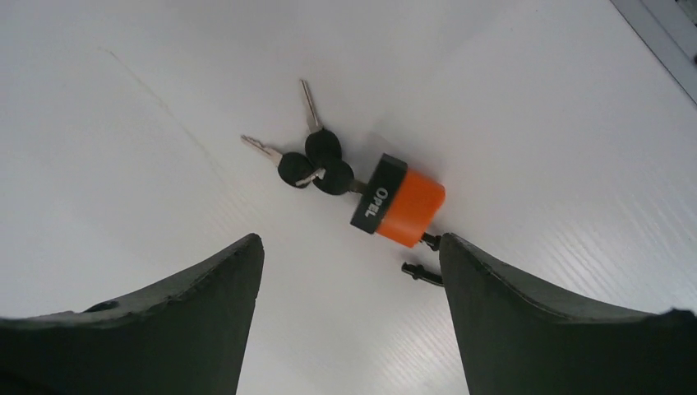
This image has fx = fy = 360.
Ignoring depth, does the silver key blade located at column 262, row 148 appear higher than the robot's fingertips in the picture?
Yes.
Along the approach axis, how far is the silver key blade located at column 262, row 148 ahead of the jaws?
Roughly 9.0 centimeters ahead of the tips.
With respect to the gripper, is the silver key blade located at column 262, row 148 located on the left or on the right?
Should be left.
